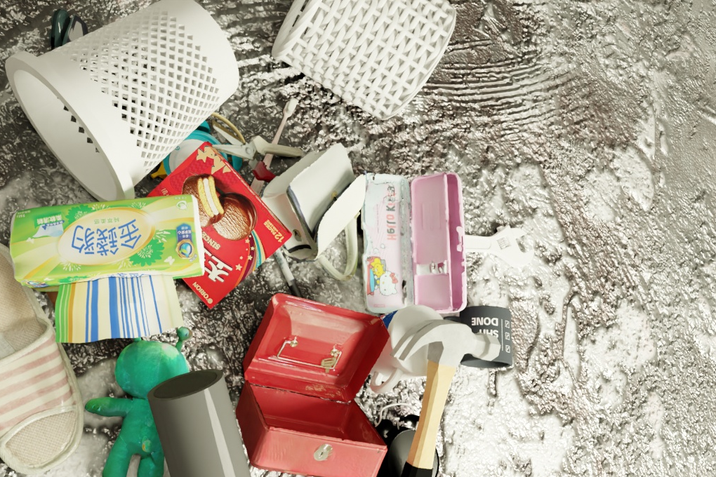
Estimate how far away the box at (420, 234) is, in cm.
91.9
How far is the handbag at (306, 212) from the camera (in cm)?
85.8
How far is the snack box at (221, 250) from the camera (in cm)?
78.7
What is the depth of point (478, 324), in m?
0.886
